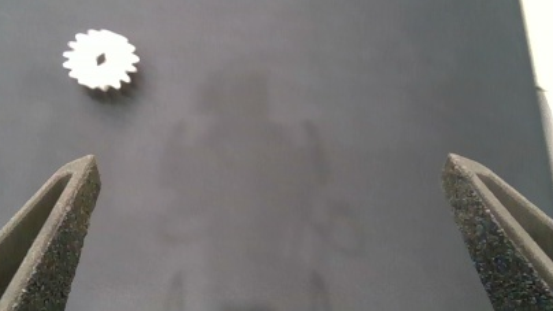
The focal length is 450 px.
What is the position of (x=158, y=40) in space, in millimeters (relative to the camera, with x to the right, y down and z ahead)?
(-104, -100, 388)

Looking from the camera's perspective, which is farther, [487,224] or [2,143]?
[2,143]

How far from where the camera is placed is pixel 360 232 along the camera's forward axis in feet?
1.179

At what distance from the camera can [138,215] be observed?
340 mm

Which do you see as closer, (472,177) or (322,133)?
(472,177)

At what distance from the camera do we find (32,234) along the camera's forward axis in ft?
0.294

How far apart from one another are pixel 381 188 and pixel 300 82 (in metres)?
0.112

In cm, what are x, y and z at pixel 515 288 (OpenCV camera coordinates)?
(4.9, 2.8, 9.5)

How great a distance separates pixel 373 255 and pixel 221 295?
0.123 m

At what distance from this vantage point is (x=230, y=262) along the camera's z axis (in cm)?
33.9

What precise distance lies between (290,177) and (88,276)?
177mm

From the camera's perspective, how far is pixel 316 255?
0.349 m

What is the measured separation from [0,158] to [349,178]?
285 mm

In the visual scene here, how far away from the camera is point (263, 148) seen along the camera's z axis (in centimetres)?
37.0

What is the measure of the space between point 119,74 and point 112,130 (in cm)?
4.8

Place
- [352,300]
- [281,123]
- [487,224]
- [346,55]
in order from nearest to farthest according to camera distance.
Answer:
[487,224] → [352,300] → [281,123] → [346,55]

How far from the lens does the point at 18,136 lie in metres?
0.347

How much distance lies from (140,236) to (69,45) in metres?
0.179

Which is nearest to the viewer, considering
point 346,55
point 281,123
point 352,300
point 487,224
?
point 487,224

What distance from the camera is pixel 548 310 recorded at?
8.5cm

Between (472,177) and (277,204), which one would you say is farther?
(277,204)

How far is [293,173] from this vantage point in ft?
1.204

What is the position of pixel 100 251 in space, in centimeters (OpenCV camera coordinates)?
(-13.6, 7.4, 32.8)
